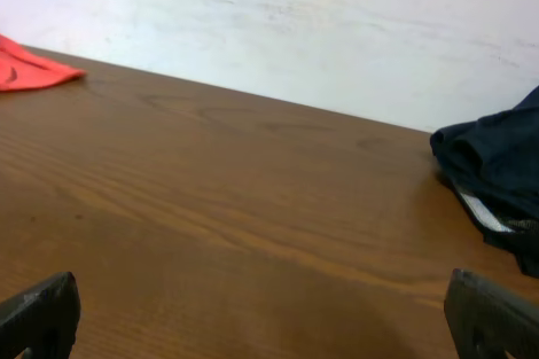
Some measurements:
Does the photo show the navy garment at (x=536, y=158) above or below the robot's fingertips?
Above
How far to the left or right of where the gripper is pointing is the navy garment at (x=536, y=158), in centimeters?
Right by 30.8 centimeters
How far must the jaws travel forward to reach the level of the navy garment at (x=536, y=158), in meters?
0.310 meters
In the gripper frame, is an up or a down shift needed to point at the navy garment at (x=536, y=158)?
Down
